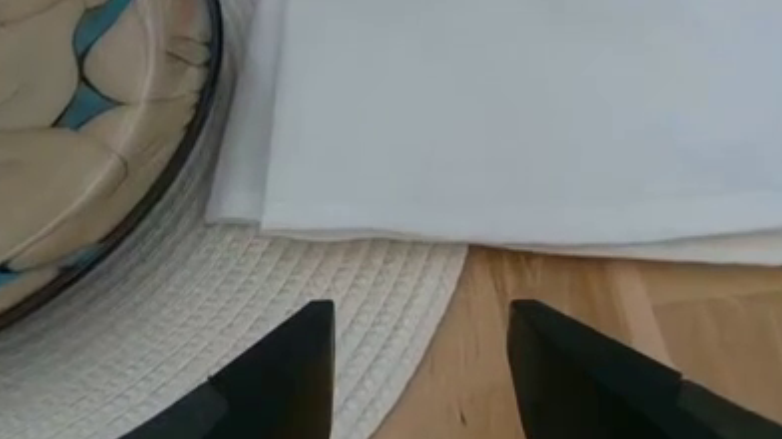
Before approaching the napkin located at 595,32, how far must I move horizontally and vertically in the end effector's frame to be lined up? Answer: 0.076 metres right, then 0.038 metres up.
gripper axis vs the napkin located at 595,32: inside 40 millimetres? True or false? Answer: false
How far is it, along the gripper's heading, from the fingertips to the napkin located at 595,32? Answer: Approx. 0.153 metres.
